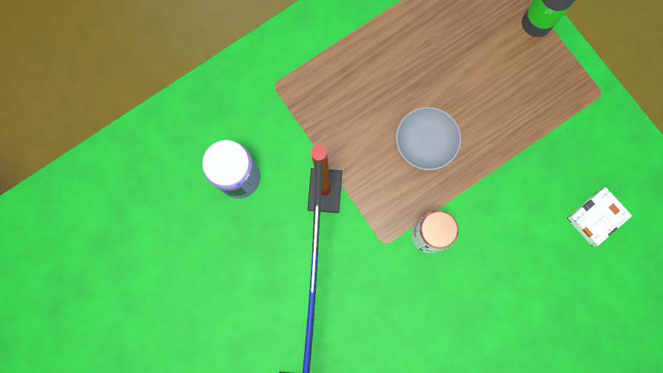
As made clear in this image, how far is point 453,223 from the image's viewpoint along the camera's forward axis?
3.339 feet

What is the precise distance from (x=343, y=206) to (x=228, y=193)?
21.7cm

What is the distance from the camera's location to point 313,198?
113.6 cm

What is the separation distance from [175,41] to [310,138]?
113.1 cm

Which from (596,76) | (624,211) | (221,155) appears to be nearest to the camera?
(221,155)

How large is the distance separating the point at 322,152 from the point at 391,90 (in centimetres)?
41.1

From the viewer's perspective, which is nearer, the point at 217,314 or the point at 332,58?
the point at 217,314

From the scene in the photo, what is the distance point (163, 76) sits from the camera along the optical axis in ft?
6.83

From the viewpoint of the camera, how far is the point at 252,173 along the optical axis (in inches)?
41.78

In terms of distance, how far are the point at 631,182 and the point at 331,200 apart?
0.56m

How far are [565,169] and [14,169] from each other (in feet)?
5.71

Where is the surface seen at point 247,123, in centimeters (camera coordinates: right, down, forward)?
(-16.2, -12.1, 117.9)

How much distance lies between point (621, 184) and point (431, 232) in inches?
16.11

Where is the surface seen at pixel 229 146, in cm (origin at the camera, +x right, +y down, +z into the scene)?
(-17.0, -6.8, 102.5)

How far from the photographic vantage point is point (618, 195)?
1147 millimetres

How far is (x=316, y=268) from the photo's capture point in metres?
0.92

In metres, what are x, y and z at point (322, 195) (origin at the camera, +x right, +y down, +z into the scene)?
(-0.017, 0.016, 1.135)

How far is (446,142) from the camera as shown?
3.803 feet

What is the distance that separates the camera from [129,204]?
1157mm

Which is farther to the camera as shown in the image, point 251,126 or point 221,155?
point 251,126

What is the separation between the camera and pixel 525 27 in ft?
3.90

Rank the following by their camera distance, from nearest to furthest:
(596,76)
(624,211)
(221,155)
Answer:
(221,155)
(624,211)
(596,76)
